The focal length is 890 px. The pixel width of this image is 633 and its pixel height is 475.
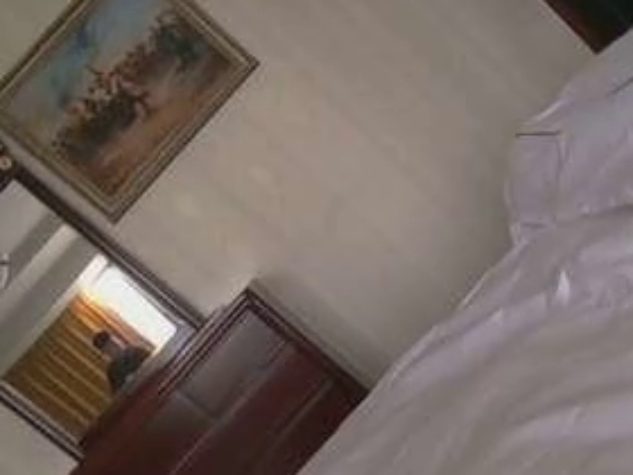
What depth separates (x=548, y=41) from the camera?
11.233ft

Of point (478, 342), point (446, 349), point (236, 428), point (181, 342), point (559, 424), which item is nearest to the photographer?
point (559, 424)

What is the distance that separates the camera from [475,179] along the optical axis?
3.430 meters

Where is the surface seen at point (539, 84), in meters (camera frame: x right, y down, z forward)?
(0.862, -0.588, 3.421)

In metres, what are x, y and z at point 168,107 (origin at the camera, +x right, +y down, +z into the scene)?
(-0.519, -0.460, 3.401)

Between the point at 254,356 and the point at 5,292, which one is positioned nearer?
the point at 254,356

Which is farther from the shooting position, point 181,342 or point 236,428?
point 181,342

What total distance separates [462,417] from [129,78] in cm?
268.9

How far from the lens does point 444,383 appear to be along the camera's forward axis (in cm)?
115.2

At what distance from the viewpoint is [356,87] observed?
342.0cm

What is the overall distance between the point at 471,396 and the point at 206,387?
2075 mm

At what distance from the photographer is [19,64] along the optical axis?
3.392 meters

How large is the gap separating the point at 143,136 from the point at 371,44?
902 millimetres

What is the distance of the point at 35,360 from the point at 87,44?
1147 mm

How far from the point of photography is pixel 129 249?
3.398 meters

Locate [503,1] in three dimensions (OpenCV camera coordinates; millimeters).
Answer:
(715, -896, 3421)

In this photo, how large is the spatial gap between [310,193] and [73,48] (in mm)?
966

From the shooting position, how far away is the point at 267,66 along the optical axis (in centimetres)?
341.5

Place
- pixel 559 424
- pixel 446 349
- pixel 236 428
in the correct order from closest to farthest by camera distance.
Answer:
pixel 559 424 → pixel 446 349 → pixel 236 428

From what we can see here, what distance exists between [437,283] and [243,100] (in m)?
0.992

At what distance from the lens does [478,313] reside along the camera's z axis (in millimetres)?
1336

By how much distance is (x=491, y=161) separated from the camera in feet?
11.214

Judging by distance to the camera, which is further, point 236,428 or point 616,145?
point 236,428
